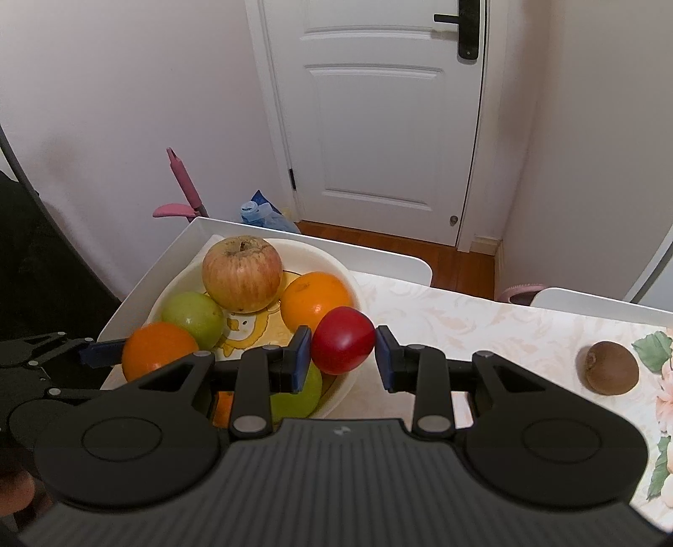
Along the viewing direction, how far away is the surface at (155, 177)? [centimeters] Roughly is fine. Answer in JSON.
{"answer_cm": 74}

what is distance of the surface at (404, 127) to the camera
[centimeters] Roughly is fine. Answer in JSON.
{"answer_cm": 104}

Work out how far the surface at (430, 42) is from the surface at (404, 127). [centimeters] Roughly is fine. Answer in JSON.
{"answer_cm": 34}

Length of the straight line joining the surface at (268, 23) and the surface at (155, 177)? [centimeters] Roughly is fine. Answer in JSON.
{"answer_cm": 69}

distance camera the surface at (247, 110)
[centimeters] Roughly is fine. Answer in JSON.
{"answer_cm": 105}

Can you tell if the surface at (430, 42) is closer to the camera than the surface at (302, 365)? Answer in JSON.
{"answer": false}

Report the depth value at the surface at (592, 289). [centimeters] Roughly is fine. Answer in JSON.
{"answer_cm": 39}

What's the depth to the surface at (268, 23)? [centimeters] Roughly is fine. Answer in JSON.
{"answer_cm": 88}

